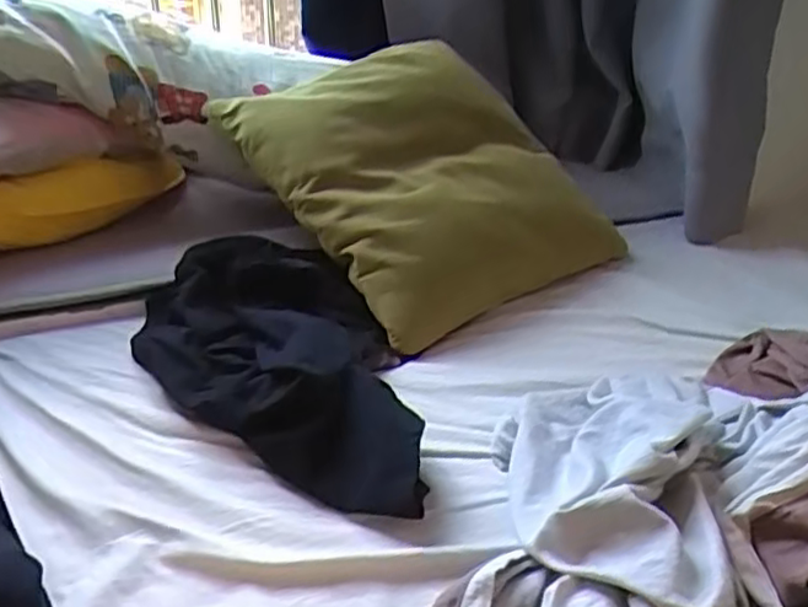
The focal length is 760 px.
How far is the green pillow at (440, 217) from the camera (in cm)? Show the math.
Edge pixels: (206, 106), (625, 253)
True size ≈ 55.5 cm
Size in the image = sqrt((625 - 206)^2 + (253 - 106)^2) = 444 px
Depth = focal length * true size / size in the image = 760 * 55.5 / 444 = 95.0 cm
